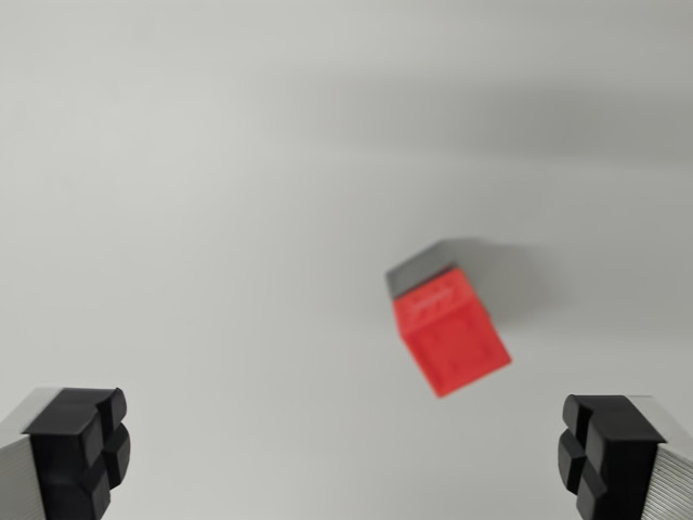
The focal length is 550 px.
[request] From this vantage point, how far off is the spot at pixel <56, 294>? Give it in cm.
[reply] About 44.3cm.
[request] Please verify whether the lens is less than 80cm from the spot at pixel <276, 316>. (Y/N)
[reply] Y.
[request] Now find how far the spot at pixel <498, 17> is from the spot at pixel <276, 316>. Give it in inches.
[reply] About 11.1in.
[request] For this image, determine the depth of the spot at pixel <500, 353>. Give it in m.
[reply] About 0.351m.
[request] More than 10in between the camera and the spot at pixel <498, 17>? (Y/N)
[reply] Y.
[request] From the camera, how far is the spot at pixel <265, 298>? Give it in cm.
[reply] About 44.8cm.
